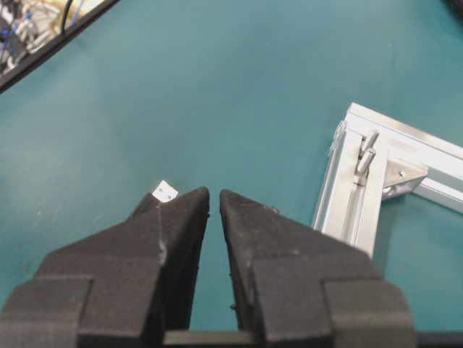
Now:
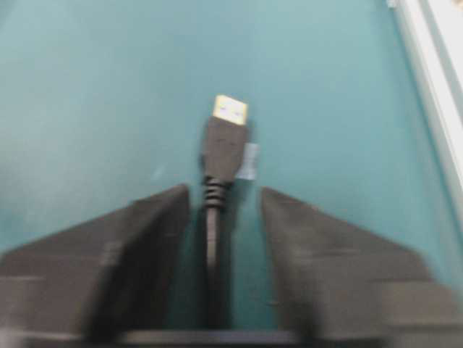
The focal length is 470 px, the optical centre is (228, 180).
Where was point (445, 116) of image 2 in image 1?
hidden
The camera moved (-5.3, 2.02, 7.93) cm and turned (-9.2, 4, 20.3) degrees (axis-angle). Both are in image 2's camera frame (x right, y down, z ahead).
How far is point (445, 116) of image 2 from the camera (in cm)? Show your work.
Match in image 1: hidden, so can't triangulate
Estimated depth ≈ 17.0 cm
